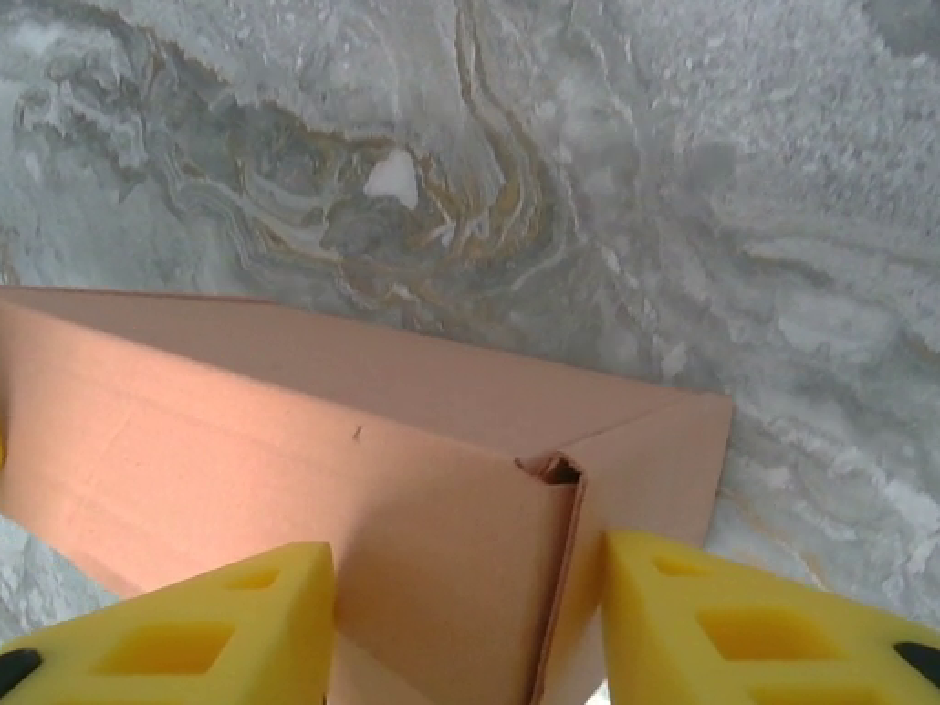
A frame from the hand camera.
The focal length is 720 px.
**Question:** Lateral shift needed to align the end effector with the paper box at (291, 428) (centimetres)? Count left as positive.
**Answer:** 2.5

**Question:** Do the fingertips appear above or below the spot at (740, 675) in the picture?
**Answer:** above

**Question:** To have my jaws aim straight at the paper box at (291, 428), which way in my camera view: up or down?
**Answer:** up

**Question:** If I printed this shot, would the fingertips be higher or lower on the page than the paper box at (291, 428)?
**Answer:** lower

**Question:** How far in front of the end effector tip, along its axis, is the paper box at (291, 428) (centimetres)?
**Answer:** 1.5

